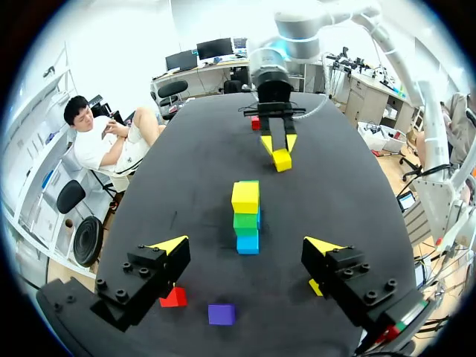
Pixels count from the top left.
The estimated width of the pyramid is 0.04 m.
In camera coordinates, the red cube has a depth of 0.16 m.
